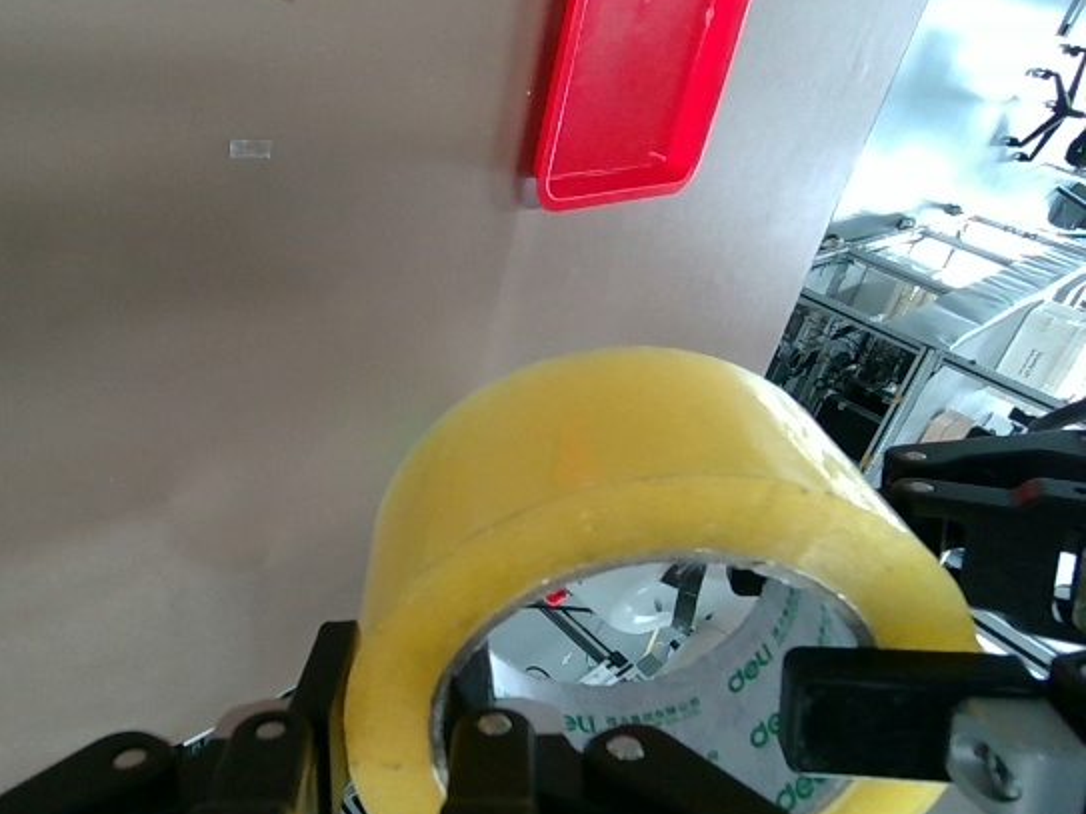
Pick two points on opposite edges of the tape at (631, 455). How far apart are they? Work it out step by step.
Real span ≈ 8.4 cm
Opposite edges: (362, 637), (873, 492)
Span in pixels = √((873 - 362)² + (637 - 492)²) = 531 px
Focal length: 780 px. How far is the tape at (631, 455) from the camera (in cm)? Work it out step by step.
Depth = focal length · real span / span in pixels = 780 · 8.4 / 531 = 12.3 cm
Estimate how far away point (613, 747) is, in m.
0.109
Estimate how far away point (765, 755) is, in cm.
15.8
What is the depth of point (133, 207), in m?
0.511
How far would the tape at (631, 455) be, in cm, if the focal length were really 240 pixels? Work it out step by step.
Depth = focal length · real span / span in pixels = 240 · 8.4 / 531 = 3.8 cm
